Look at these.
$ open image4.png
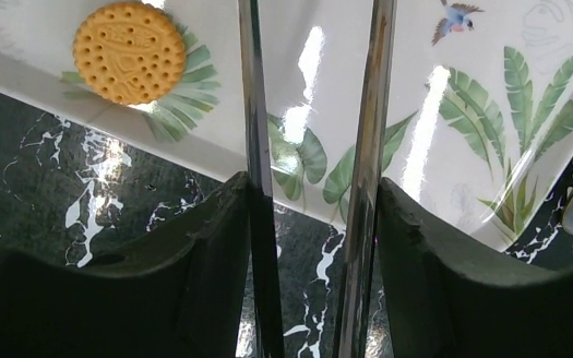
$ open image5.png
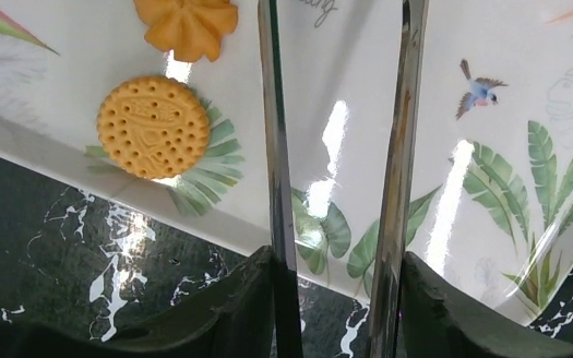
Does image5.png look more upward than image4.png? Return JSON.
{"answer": "yes"}
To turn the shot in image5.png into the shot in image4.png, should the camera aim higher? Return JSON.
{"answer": "no"}
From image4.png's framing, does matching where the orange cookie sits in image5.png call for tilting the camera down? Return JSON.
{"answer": "no"}
